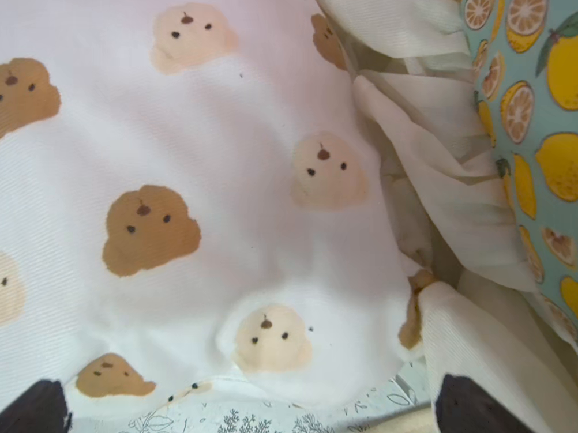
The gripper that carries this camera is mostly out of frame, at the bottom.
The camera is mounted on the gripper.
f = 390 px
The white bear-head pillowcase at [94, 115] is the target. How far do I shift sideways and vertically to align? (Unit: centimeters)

Aiming the tool tip at the white bear-head pillowcase at [94, 115] without moving forward requires 7.1cm to the left and 3.8cm up.

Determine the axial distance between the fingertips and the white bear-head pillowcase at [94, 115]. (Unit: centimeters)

To be level with the white bear-head pillowcase at [94, 115], the gripper must still advance 10.3cm.

